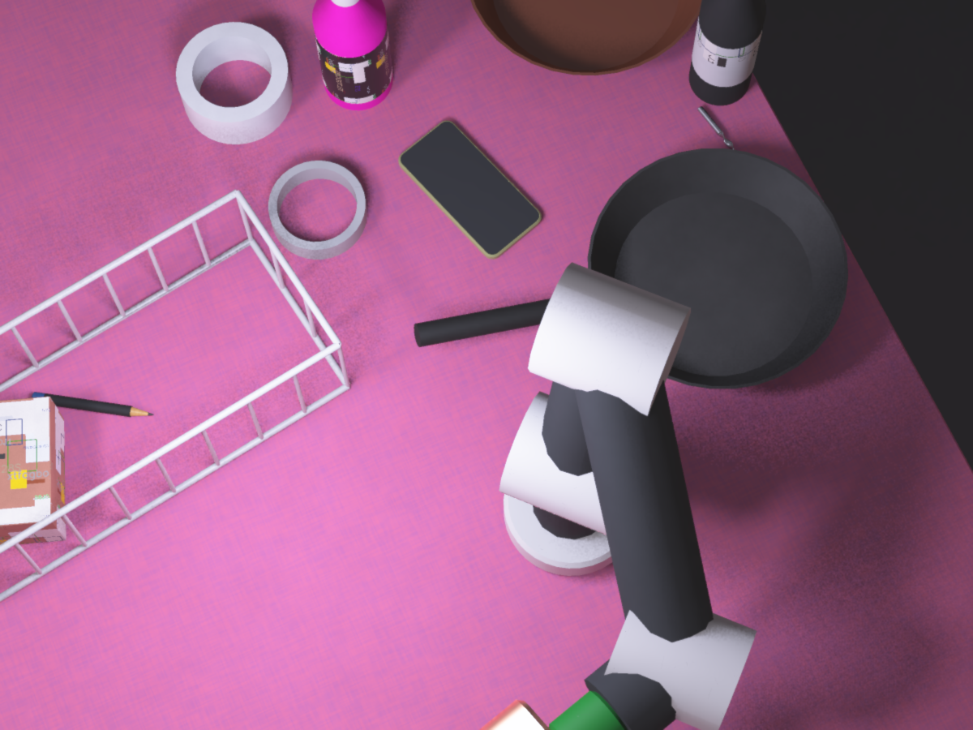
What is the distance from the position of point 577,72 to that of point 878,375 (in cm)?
40.4

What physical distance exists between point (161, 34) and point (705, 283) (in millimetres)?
590

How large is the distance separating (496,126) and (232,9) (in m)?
0.292

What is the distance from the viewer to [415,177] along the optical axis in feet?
6.598

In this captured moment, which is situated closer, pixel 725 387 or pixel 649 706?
pixel 649 706

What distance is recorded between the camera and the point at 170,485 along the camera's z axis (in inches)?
74.30

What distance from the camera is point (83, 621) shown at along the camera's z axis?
1.878m

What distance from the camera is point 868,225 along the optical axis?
283.9 centimetres

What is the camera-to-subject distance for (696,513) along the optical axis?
1905 mm

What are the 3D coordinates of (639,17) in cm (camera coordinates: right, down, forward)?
(15.0, -34.2, 207.1)

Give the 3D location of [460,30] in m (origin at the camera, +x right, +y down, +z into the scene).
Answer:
(-0.026, -0.330, 2.073)

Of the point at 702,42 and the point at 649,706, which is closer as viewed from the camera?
the point at 649,706

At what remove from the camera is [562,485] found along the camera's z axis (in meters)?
1.726

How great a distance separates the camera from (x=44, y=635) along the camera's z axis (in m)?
1.874

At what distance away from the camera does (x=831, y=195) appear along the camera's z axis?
285.4 centimetres

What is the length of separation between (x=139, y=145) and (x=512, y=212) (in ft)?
1.208

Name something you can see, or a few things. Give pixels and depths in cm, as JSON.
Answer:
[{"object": "phone", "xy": [469, 189], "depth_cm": 200.6}]
